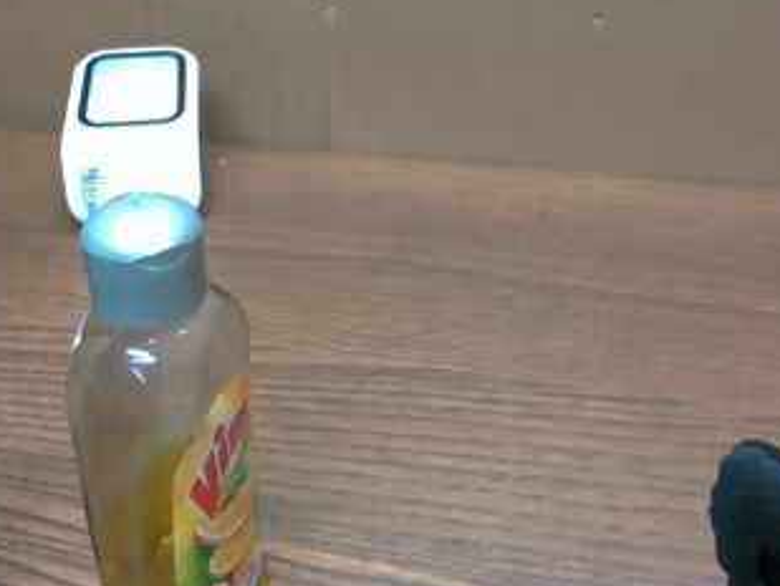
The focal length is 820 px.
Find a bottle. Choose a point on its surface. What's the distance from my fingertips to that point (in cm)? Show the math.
Where the fingertips would meet: pixel (322, 479), depth ~ 9.5 cm
Bottle: pixel (160, 382), depth ~ 21.1 cm
Forward = object depth - fingertip depth = 21.1 - 9.5 = 11.6 cm
Right of the fingertips ~ -4.2 cm
Down from the fingertips ~ 1.8 cm
Total distance = sqrt(forward**2 + right**2 + down**2) = sqrt(11.6**2 + (-4.2)**2 + 1.8**2) = 12.5 cm
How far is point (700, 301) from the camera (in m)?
0.457
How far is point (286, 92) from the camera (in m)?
0.653
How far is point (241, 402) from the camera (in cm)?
22.8
